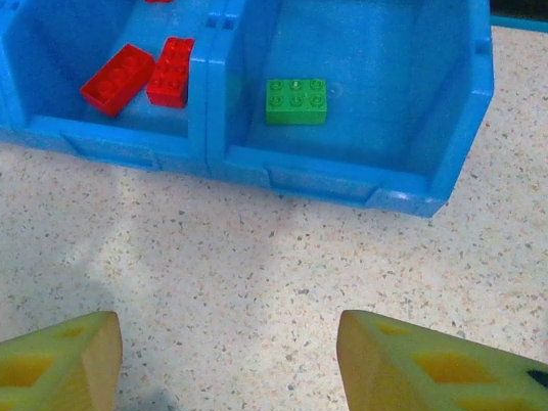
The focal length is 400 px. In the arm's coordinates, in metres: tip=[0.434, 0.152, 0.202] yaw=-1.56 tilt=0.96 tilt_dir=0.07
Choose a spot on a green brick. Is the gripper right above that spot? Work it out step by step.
Green brick: pixel (294, 101)
Going straight down, the gripper lands at: (256, 375)
Offset right in the picture: about 0.041 m
Offset up in the picture: about 0.196 m
Picture right, in the arm's axes = (cos(yaw), sin(yaw)) = (cos(-1.56), sin(-1.56)) = (0.011, -1.000)
Picture up, in the arm's axes = (-sin(yaw), cos(yaw)) = (1.000, 0.011)
Move = offset right * picture right + offset up * picture up = 0.041 * (0.011, -1.000) + 0.196 * (1.000, 0.011) = (0.196, -0.039) m
Goal = tip + move = (0.434, 0.152) + (0.196, -0.039) = (0.630, 0.113) m
Distance to move = sqrt(0.196^2 + (-0.039)^2) = 0.200 m
Lined up (within 0.02 m)? 0.200 >= 0.02, so no
